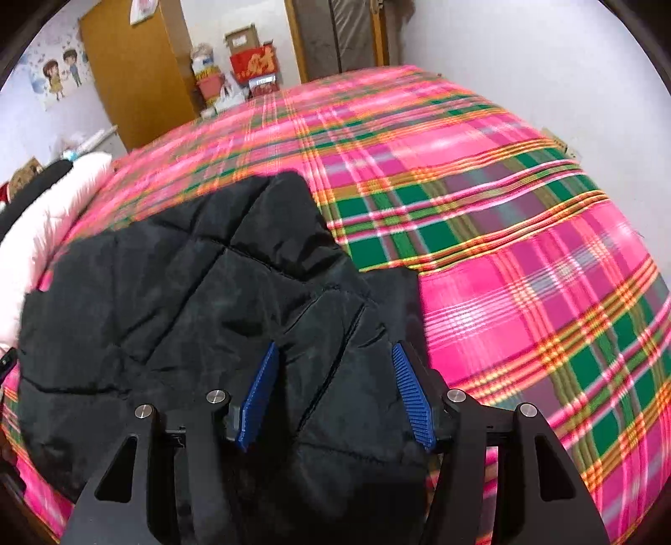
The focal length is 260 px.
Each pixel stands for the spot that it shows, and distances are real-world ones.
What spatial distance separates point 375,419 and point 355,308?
60 millimetres

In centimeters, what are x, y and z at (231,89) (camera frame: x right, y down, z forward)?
(-90.5, -168.7, 167.6)

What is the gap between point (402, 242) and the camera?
261mm

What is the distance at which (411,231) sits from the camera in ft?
0.875

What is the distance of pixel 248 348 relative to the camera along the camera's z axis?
0.129 meters

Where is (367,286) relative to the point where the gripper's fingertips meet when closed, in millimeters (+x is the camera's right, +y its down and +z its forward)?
(19, -34, 23)

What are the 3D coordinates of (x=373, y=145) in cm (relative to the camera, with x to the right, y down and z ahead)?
(6.6, -22.9, 38.9)

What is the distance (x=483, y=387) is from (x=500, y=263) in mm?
125

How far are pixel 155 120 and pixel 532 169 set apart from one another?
2.483 metres

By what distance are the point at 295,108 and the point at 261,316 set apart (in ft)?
2.260

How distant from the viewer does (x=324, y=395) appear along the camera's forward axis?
117mm

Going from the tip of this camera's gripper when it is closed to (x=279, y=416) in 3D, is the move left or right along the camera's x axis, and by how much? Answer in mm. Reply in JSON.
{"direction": "left", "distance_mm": 28}

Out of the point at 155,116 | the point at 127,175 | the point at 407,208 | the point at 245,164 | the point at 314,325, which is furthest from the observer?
the point at 155,116

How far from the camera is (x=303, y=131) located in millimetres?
484

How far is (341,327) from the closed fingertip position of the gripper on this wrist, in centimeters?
1.3

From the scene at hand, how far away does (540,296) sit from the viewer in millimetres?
188

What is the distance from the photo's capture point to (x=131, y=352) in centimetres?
12.4

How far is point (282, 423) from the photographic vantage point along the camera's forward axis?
0.109 m

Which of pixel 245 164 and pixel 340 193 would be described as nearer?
pixel 340 193

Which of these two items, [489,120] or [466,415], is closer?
[466,415]

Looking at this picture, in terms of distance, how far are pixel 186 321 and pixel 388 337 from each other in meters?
0.116

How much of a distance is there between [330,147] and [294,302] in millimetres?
369

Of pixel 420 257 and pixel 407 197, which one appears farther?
pixel 407 197

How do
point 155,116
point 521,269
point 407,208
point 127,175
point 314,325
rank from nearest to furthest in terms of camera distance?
point 314,325, point 521,269, point 407,208, point 127,175, point 155,116

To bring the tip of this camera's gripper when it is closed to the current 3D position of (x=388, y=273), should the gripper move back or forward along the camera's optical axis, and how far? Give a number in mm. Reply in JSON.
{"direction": "forward", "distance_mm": 35}

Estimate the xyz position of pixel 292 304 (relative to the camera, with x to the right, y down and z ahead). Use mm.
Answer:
(-23, 13, 140)

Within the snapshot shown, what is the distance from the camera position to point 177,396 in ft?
0.383
